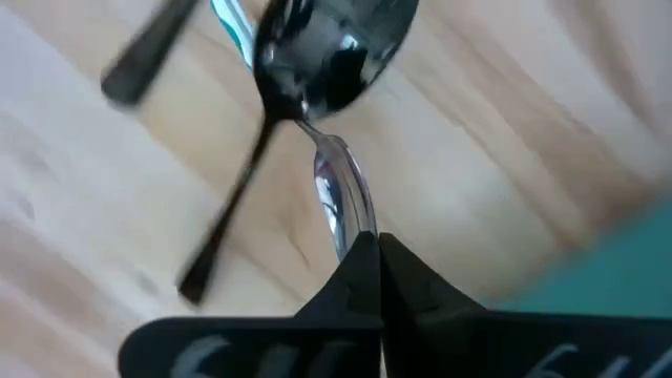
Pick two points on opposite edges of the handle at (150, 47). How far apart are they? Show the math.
True size ≈ 1.5 cm
Opposite edges: (136, 38), (165, 57)
Size in the image = sqrt((165 - 136)^2 + (57 - 38)^2) = 35 px
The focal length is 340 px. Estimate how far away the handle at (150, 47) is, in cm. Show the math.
Depth = focal length * true size / size in the image = 340 * 1.5 / 35 = 14.6 cm
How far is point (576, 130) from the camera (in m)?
0.167
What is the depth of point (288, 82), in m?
0.127
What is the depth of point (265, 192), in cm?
17.8
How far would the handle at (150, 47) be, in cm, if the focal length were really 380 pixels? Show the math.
Depth = focal length * true size / size in the image = 380 * 1.5 / 35 = 16.3 cm
